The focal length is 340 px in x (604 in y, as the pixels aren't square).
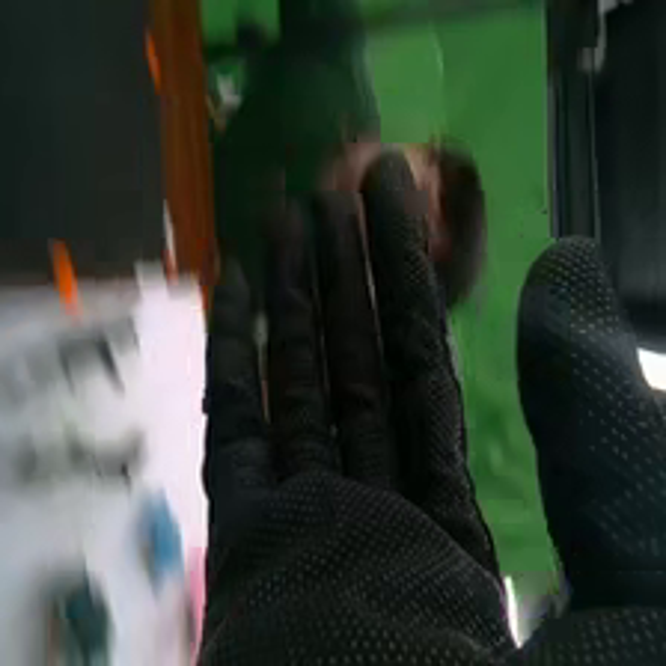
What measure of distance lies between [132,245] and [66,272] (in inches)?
2.66

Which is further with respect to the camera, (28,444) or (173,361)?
(173,361)

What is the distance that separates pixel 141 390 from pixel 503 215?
1349 millimetres

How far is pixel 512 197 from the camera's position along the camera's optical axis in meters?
1.304

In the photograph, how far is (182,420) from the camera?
0.333 meters

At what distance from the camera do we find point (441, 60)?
1.356 metres

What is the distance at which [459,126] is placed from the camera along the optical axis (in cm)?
133.7

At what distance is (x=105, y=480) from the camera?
226mm

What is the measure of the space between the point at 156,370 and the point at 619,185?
7.712 feet

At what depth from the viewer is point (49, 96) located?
0.198 metres

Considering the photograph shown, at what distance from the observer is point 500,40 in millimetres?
1326

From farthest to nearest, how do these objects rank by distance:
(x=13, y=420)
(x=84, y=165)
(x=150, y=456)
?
(x=150, y=456) → (x=84, y=165) → (x=13, y=420)

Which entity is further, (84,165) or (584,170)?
(584,170)

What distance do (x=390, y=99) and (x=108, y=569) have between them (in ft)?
4.372

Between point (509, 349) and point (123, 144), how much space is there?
1.349 m

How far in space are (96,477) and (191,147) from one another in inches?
9.64

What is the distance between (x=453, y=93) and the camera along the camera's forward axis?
4.416ft

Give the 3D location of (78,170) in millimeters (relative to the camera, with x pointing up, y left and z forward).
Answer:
(59, 168, 217)

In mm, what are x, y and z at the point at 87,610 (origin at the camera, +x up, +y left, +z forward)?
(-83, 130, 175)

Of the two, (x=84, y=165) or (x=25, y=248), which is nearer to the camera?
(x=25, y=248)

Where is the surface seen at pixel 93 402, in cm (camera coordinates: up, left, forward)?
(-2.7, 15.9, 21.9)

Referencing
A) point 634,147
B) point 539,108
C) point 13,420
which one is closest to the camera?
point 13,420

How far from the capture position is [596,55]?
1815mm
